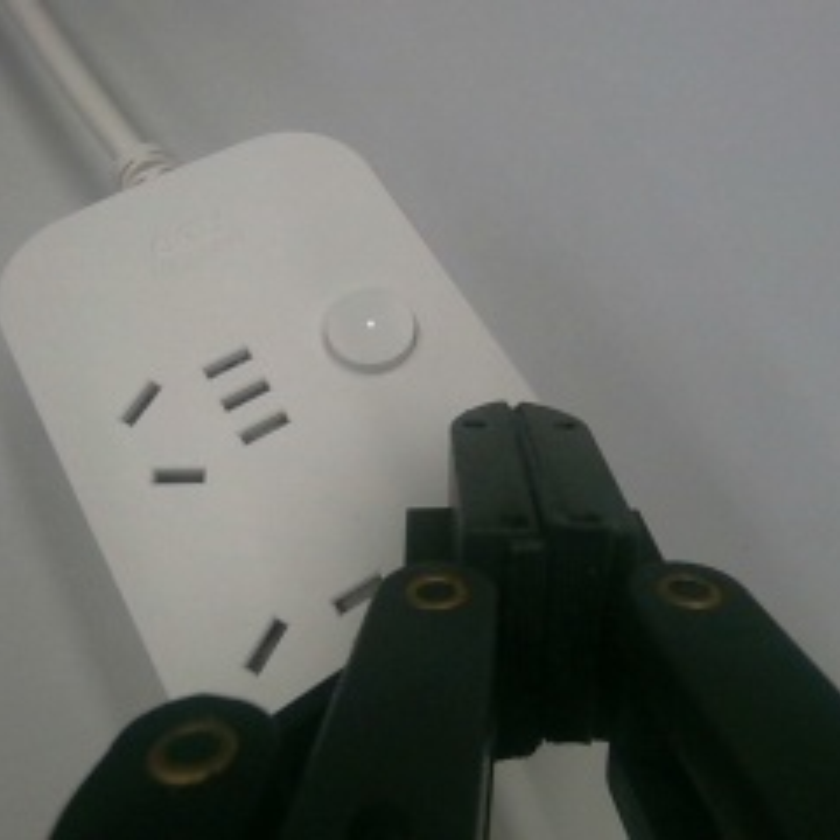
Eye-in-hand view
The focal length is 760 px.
Prompt: Tell me the distance between the strip at pixel column 218, row 435 and the round button at pixel column 369, row 334. Report lengths in millimetres. Tell me briefly.
Response: That's roughly 28 millimeters.

Prompt: Looking at the picture, what's the actual width of the round button at pixel column 369, row 334, in millimetres? Tell me briefly.
Response: Approximately 14 millimeters.

Prompt: How far from the camera would you say the round button at pixel column 369, row 334 is, in millimetres? Tell me briefly.
Response: 121 millimeters.

Prompt: Could you estimate how far the strip at pixel column 218, row 435 is from the camera, in millimetres? Tell me briefly.
Response: 114 millimeters or so.

